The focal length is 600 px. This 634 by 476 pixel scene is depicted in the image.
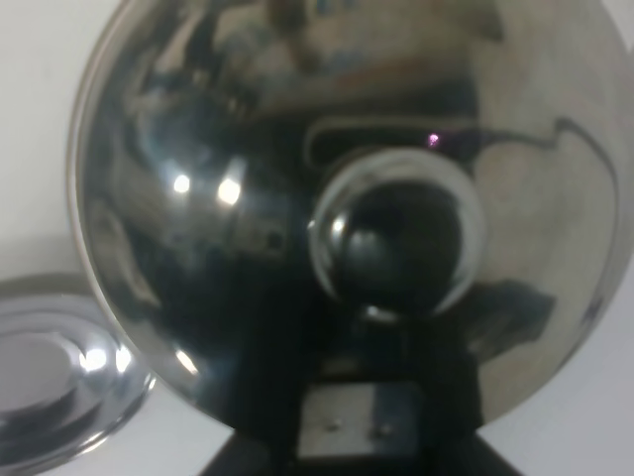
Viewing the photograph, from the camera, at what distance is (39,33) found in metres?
0.168

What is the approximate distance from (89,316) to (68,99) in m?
0.074

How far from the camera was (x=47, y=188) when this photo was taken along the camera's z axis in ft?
0.631

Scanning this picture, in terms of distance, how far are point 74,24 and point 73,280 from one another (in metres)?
0.083

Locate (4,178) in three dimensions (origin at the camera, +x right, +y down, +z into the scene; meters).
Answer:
(-0.097, -0.019, 0.187)

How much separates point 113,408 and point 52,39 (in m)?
0.139

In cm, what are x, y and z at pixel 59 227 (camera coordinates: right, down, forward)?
(-8.4, -0.4, 19.7)

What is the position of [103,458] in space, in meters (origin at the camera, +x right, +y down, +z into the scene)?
(-0.094, 0.096, 0.266)

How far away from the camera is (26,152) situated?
0.611 feet

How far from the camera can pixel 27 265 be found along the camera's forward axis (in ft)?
0.643

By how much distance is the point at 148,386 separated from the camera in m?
0.233

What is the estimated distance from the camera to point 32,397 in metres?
0.225

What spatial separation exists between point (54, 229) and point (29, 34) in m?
0.061

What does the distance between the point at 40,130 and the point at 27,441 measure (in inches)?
4.98

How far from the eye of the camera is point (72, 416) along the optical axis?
240mm

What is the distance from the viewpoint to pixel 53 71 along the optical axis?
0.176 meters

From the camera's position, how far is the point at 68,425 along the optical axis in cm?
24.1
